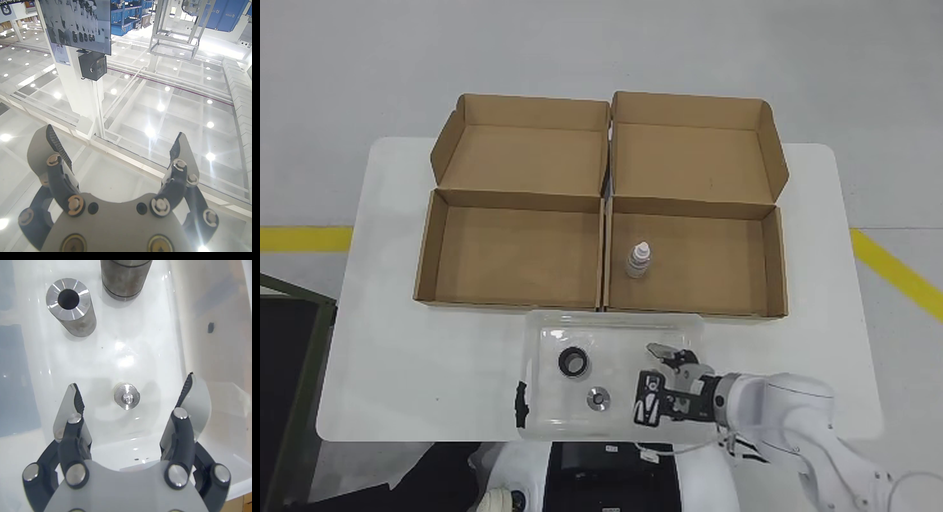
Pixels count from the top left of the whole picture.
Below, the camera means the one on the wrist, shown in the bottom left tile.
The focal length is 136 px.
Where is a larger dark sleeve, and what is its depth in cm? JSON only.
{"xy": [126, 264], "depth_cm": 11.0}
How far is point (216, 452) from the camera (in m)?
0.145
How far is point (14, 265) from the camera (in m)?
0.149
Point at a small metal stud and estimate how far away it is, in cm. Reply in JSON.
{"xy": [127, 398], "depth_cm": 12.4}
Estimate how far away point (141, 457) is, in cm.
18.1
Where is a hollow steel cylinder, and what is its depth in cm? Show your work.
Pixel: (71, 310)
Edges: (58, 320), (89, 292)
Apparent span = √((89 - 58)² + (320 - 292)²) = 42 px
True span ≈ 3.6 cm
Distance from the camera = focal length × true span / apparent span = 136 × 3.6 / 42 = 11.7 cm
